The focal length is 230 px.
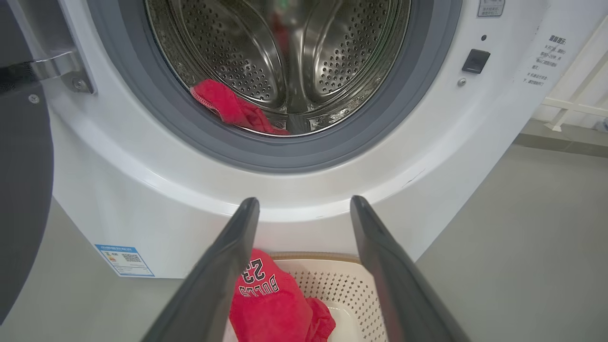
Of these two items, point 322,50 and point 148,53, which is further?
point 322,50

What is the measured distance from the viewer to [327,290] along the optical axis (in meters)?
0.473

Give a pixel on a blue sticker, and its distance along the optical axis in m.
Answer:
(124, 259), 0.393 m

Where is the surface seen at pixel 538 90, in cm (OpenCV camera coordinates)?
(23.3, -9.2, 21.7)

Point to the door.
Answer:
(21, 190)

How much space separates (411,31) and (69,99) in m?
0.363

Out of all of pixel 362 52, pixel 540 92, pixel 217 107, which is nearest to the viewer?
pixel 540 92

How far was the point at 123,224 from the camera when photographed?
334mm

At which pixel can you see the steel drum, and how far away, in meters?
(295, 57), 0.508 meters

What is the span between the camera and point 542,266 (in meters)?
0.677

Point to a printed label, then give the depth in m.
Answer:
(546, 59), 0.199 m

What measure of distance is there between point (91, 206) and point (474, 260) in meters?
0.869

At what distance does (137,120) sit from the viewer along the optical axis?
0.830ft

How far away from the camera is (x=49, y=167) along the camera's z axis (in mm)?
201

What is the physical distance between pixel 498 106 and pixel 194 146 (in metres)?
0.347

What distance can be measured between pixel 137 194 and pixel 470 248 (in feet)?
2.699

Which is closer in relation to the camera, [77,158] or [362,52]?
[77,158]

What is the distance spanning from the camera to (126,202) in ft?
1.003

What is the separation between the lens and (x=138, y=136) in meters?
0.265

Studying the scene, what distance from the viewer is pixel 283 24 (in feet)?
1.576

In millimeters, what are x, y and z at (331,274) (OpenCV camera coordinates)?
(52, 178, 444)
